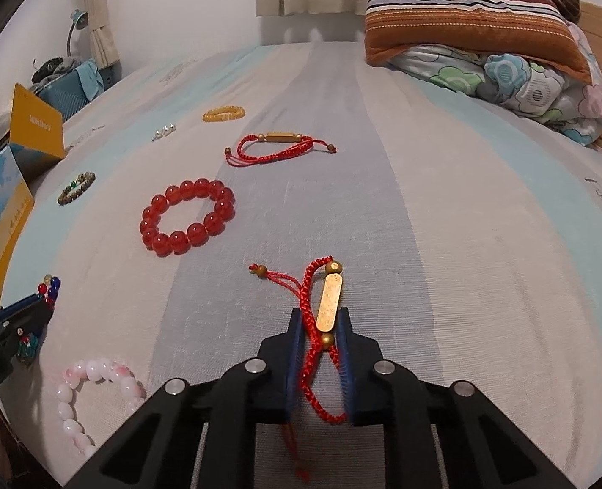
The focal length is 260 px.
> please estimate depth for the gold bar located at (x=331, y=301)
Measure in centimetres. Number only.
12.0
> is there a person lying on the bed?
no, nobody's there
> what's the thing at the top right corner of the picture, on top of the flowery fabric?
a striped orange-brown pillow
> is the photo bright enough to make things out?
yes, it's lit evenly enough to see everything clearly, though it's a bit soft and grainy.
